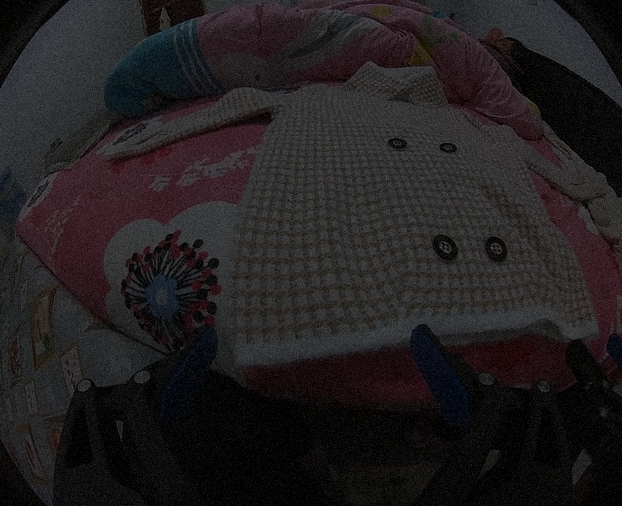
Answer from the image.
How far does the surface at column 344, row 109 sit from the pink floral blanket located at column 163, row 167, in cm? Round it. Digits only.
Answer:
32
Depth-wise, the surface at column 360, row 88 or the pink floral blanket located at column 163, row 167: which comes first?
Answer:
pink floral blanket located at column 163, row 167
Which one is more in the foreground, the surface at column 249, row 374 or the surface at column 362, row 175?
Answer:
surface at column 249, row 374
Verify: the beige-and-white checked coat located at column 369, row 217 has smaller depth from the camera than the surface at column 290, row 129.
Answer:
Yes
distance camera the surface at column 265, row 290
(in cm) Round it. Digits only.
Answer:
18
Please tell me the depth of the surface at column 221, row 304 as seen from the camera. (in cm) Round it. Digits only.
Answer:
19
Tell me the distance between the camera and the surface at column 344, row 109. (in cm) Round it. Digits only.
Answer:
36
